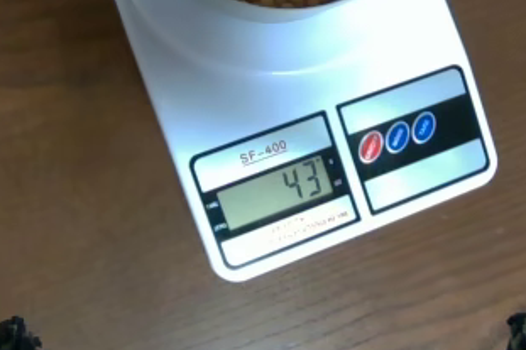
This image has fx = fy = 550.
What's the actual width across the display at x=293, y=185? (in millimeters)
19 millimeters
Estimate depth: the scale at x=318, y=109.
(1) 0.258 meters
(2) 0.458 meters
1
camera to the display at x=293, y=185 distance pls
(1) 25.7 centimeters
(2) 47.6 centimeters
1
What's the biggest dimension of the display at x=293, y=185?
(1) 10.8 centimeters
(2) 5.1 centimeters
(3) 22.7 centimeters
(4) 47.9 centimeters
2
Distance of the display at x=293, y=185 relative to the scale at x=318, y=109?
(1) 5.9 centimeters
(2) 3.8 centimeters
2
